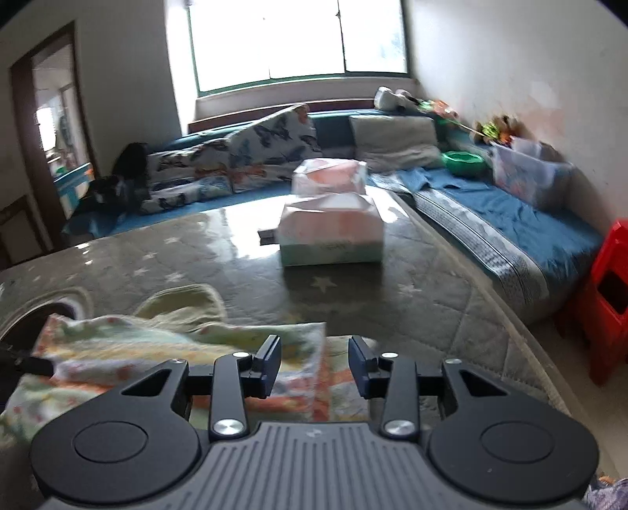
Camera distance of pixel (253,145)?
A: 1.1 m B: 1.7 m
B
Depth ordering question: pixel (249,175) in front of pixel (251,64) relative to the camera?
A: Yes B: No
A
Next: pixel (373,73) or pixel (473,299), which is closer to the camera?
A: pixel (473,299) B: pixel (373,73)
A
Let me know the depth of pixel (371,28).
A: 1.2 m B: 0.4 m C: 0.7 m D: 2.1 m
D
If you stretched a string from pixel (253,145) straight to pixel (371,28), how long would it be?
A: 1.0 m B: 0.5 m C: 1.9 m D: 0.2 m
C
